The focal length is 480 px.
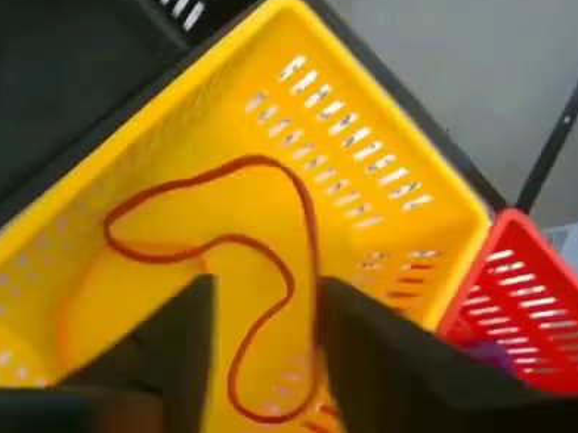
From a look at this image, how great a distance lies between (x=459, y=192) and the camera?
0.181 meters

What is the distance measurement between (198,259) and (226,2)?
0.320 feet

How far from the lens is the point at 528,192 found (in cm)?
180.0

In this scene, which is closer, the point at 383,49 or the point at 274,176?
the point at 274,176

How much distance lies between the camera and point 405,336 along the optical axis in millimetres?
78

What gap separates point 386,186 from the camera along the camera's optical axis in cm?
19.3

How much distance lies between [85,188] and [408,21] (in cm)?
175.9

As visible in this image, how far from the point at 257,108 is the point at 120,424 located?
0.163 m

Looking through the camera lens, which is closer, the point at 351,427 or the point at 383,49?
the point at 351,427

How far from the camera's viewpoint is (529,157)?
1.841m

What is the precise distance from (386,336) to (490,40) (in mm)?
2050

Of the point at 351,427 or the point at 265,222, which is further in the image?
the point at 265,222

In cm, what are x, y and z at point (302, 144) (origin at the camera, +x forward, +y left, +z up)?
(19.6, -0.5, 2.9)

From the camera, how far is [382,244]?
212mm

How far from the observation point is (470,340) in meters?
0.244

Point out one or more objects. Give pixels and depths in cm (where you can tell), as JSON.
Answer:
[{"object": "red bin", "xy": [543, 328], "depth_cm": 22.4}, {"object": "yellow mesh bin", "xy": [167, 285]}]

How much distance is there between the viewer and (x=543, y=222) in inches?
71.07

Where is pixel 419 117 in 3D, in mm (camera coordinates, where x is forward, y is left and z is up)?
(1612, -416, 322)
